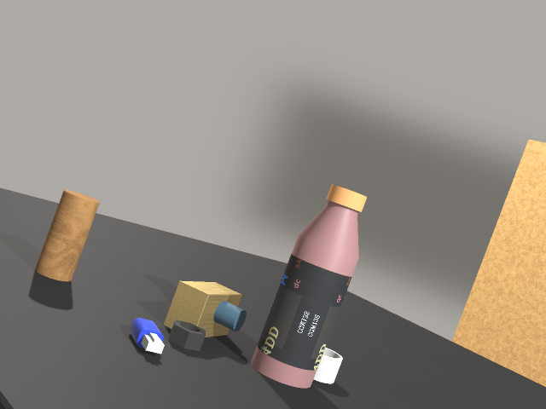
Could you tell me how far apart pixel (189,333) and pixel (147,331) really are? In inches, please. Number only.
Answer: 2
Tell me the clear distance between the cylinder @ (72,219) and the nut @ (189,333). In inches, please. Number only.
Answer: 5
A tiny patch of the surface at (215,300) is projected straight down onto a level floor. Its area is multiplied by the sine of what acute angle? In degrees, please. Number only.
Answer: 1
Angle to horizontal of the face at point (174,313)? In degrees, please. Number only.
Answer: 90
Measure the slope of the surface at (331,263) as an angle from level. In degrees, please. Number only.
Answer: 90
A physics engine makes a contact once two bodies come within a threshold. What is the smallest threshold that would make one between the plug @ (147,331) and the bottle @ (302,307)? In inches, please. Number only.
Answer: 3
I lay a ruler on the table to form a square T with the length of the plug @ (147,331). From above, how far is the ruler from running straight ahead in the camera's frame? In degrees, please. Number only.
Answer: 66
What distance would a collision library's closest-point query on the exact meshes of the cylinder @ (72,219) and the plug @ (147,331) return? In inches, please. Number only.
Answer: 4
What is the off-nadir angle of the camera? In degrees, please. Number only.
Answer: 89
